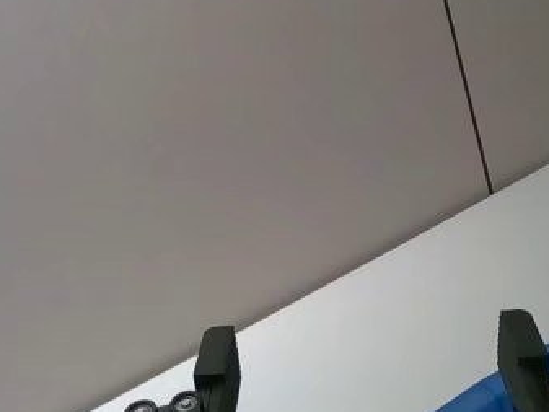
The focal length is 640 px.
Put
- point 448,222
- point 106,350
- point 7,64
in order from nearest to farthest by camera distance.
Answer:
point 7,64, point 106,350, point 448,222

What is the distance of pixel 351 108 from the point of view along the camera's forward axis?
1.863 ft

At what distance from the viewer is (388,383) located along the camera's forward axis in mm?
462

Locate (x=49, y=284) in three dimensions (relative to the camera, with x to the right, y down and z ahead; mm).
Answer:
(-168, 57, 512)

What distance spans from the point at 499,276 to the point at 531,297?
0.040m

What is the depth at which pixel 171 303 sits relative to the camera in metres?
0.556

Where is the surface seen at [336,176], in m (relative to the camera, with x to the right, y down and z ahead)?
(0.057, -0.027, 0.581)

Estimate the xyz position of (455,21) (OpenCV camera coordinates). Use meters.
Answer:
(0.172, -0.174, 0.583)

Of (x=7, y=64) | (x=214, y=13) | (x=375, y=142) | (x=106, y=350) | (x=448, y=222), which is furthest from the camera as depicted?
(x=448, y=222)

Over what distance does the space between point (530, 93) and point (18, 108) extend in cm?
48.1

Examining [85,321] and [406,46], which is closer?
[85,321]

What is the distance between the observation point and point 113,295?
21.03 inches

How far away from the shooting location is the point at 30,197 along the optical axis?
48.8cm

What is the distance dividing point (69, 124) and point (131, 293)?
0.479ft

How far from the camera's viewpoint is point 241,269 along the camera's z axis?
572 mm

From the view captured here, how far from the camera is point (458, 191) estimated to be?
63.7 centimetres

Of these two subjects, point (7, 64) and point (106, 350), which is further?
point (106, 350)

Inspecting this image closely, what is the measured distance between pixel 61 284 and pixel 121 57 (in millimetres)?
179

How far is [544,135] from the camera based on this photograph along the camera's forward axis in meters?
0.662

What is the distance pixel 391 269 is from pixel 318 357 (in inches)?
4.72

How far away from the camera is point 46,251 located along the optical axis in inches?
19.84

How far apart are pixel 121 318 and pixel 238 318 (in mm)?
100
